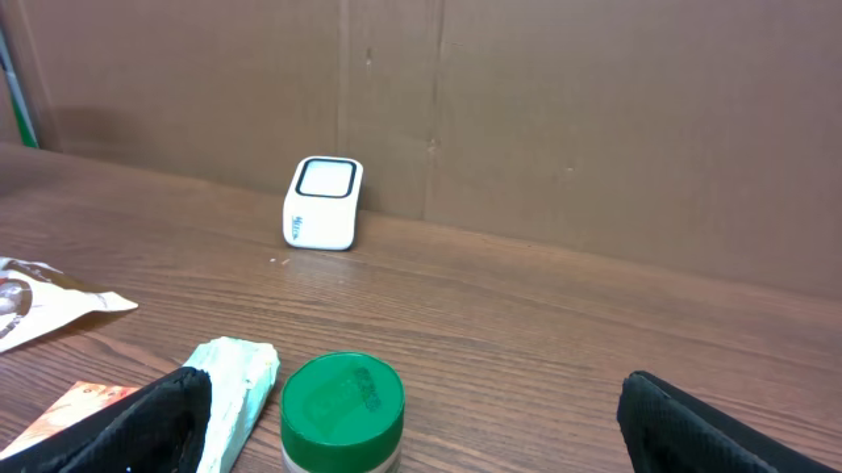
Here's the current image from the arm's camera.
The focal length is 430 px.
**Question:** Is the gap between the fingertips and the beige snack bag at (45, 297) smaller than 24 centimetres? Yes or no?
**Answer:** no

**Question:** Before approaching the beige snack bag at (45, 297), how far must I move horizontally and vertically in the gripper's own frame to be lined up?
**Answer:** left 32.0 centimetres / down 12.8 centimetres

